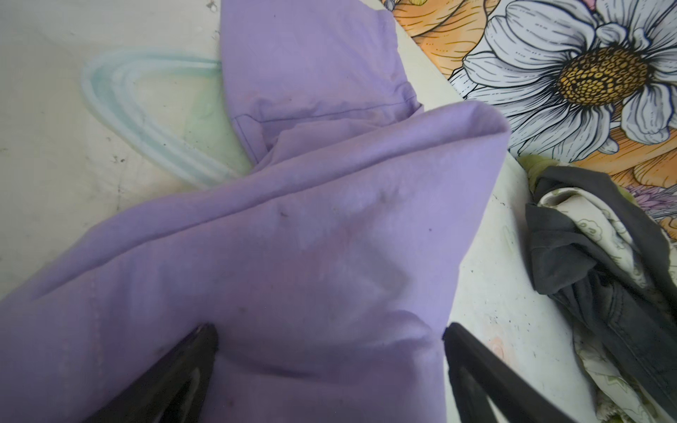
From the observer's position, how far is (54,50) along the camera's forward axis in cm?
10.9

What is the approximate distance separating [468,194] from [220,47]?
0.17m

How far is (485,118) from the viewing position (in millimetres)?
125

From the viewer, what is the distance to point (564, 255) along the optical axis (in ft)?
0.99

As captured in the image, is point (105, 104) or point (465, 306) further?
point (465, 306)

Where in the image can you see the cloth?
[330, 238]

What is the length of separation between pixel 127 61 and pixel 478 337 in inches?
13.07

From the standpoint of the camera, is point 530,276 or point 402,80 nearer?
point 402,80

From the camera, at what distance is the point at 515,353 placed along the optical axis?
10.19 inches

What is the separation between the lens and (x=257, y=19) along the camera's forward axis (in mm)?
181

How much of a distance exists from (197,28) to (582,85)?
49.9 cm

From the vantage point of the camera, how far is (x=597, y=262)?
0.31 meters

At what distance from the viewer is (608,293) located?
308mm

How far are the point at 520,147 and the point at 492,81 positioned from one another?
156 millimetres

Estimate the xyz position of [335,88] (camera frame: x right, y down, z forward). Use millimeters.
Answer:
(4, -95, 208)

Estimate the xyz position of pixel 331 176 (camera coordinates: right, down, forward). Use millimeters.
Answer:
(1, -12, 110)

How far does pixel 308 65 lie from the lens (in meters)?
0.20
